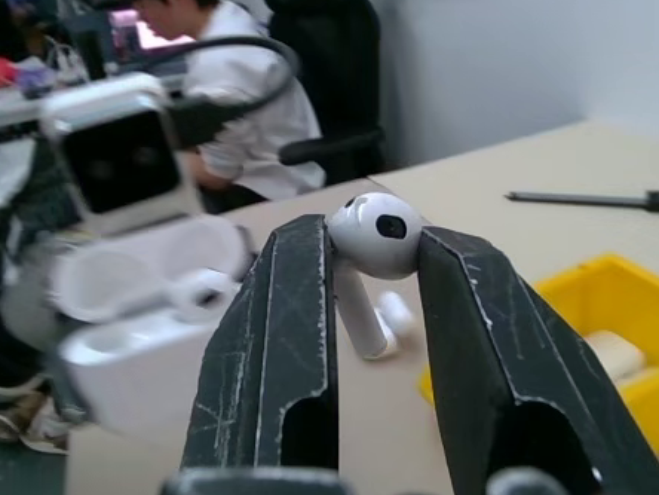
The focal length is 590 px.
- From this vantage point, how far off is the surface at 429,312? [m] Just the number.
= 0.091
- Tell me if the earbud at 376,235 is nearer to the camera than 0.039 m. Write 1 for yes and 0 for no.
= 0
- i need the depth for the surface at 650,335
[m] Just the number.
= 0.401
